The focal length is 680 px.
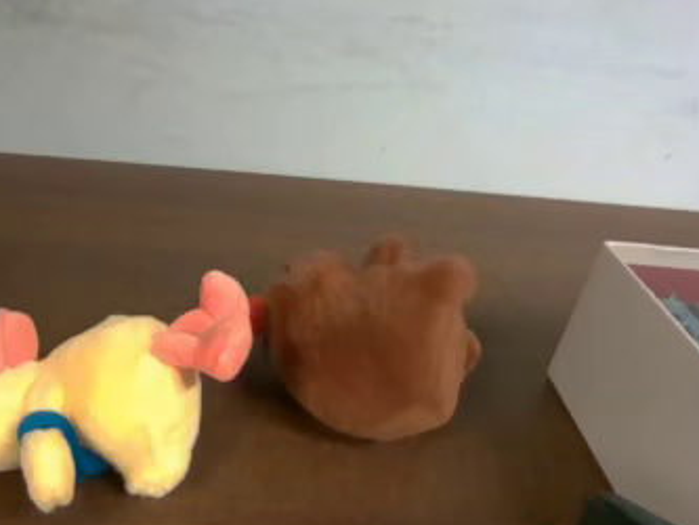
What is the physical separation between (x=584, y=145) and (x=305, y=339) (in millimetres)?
436

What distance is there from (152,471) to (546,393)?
0.793ft

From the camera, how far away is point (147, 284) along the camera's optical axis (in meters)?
0.444

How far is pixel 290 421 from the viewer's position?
0.356 metres

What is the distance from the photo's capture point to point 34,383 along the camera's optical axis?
27.5cm

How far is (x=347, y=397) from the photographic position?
0.333m

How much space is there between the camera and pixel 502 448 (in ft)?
1.210

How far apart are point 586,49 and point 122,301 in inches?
17.75

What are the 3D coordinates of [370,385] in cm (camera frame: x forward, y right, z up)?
(33.0, 0.9, -5.9)

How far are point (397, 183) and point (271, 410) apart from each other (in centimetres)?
35.2

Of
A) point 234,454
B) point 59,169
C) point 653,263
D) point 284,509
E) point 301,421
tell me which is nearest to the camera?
point 284,509

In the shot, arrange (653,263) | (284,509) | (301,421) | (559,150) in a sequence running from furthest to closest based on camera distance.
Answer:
1. (559,150)
2. (653,263)
3. (301,421)
4. (284,509)

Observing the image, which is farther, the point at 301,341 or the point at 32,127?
the point at 32,127

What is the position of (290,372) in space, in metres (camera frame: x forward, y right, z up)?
(0.343, -0.030, -0.056)

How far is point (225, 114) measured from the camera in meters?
0.607

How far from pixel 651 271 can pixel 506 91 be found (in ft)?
0.944

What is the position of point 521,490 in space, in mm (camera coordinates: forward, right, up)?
(345, 84, -113)

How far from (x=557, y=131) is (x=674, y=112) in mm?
105

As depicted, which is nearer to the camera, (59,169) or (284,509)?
(284,509)

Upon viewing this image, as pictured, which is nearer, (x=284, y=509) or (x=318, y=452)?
(x=284, y=509)

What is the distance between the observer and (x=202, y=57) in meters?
0.580

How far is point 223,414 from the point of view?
1.147 feet

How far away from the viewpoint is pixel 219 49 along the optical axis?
579 mm
